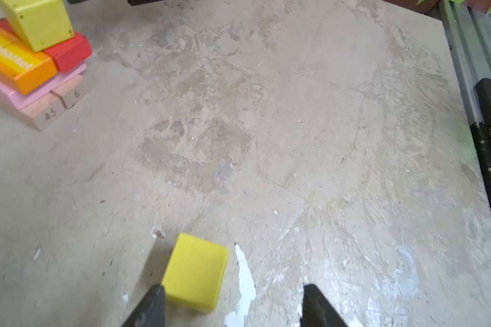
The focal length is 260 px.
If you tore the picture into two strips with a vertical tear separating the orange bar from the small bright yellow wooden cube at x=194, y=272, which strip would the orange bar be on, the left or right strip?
left
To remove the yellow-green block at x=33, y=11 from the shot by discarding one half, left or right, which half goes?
left
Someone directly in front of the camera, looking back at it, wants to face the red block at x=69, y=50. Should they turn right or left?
right
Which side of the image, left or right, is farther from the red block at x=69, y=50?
right
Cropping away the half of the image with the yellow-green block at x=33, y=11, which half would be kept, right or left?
right
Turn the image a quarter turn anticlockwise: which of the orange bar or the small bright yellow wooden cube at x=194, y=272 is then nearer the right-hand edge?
the small bright yellow wooden cube
